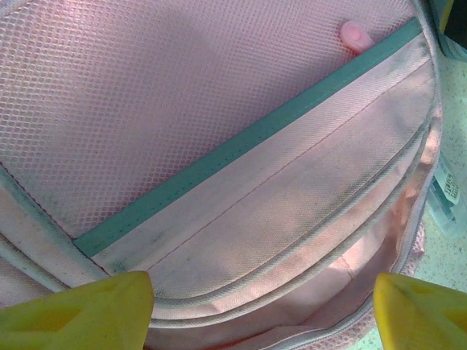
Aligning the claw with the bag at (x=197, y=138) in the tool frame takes 1.1 inches to the left and 0.9 inches up.
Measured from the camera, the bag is 5.5 inches away.
